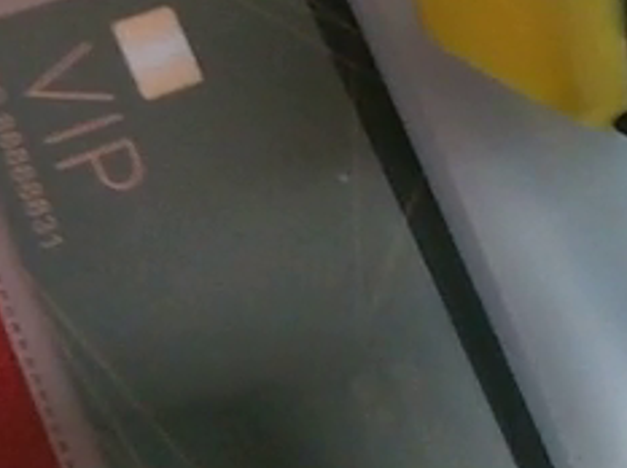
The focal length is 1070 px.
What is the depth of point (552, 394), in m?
0.14
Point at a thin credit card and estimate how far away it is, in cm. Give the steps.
Position in the image: (302, 407)
Edges: (67, 381), (440, 219)
Apparent span = √((440 - 67)² + (381 - 219)²) = 407 px
Physical span ≈ 5.5 cm
Depth = focal length · physical span / apparent span = 1070 · 5.5 / 407 = 14.5 cm
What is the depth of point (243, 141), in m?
0.14
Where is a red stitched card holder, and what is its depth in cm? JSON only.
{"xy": [248, 466], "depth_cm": 13.1}
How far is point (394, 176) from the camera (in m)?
0.14
